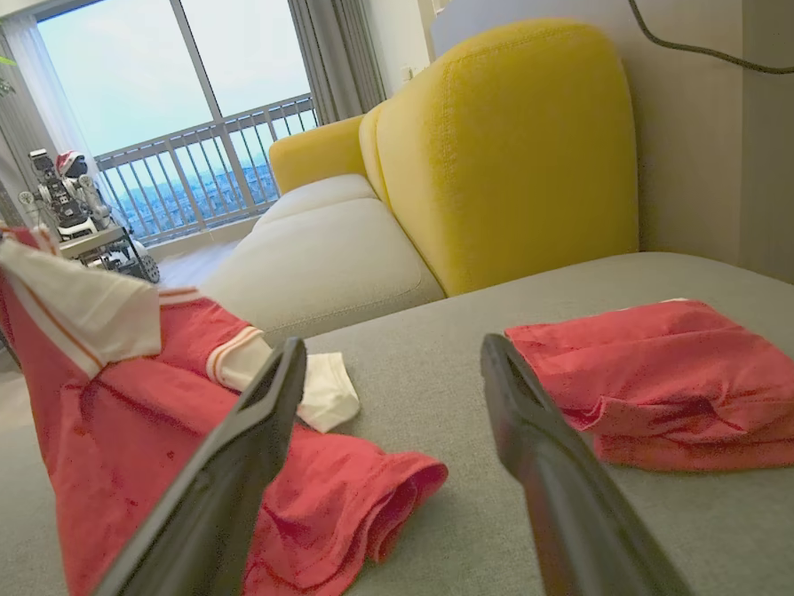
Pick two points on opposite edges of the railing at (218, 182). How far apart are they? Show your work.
True size ≈ 82.3 cm
Edges: (201, 125), (230, 221)
Size in pixels = √((230 - 201)² + (221 - 125)²) = 100 px
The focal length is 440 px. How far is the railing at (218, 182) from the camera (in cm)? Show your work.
Depth = focal length × true size / size in pixels = 440 × 82.3 / 100 = 362.1 cm
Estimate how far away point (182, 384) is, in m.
0.34
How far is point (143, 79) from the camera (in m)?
3.52
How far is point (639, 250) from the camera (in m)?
0.71
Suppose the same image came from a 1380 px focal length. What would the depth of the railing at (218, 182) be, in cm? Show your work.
Depth = focal length × true size / size in pixels = 1380 × 82.3 / 100 = 1135.7 cm
